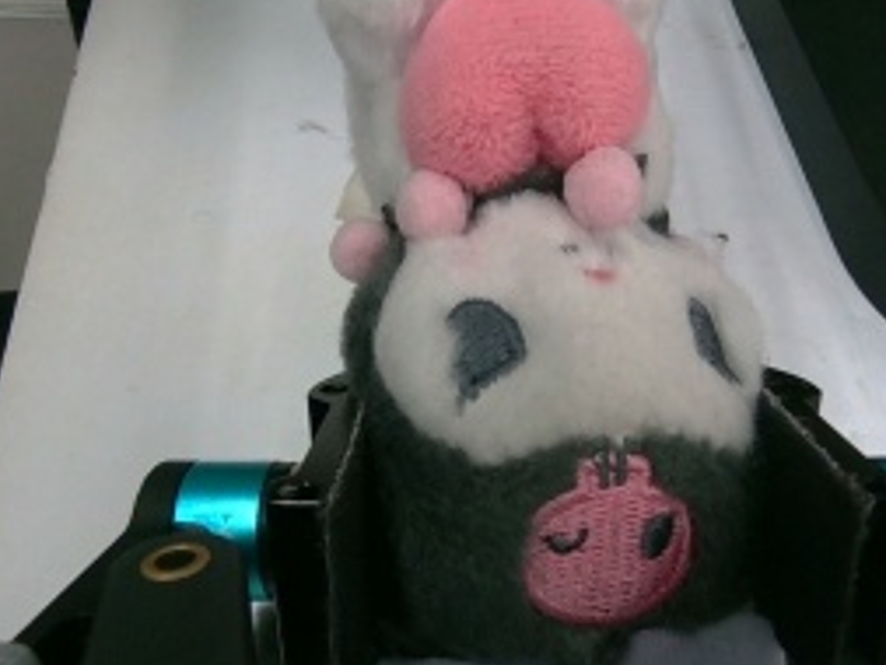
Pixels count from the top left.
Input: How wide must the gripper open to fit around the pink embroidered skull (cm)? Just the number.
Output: 1.5
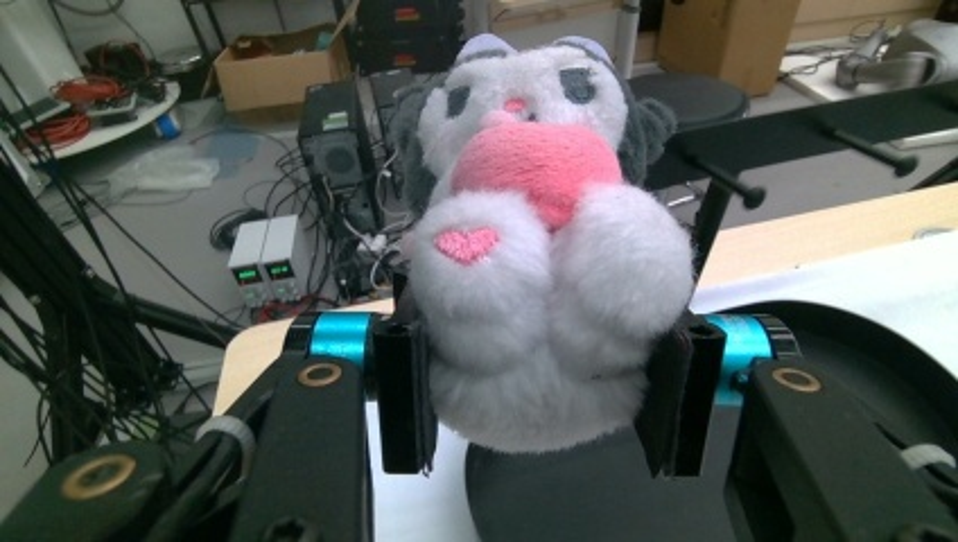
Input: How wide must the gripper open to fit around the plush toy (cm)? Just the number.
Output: 4.4
